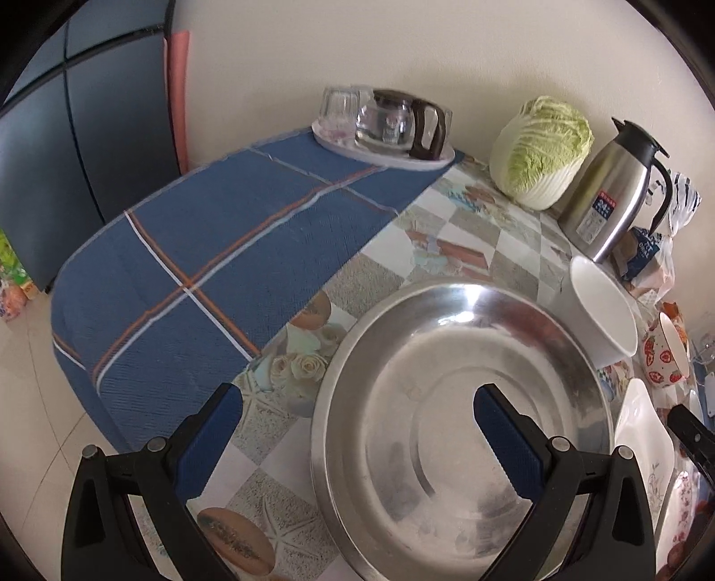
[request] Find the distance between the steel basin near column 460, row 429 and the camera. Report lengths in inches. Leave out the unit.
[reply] 6.3
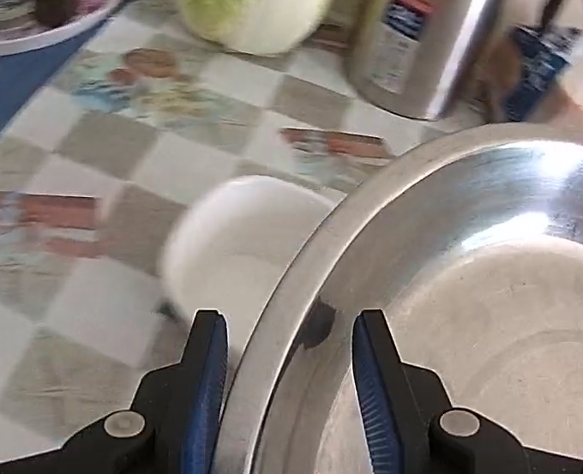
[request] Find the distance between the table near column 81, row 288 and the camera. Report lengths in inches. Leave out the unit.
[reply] 12.2
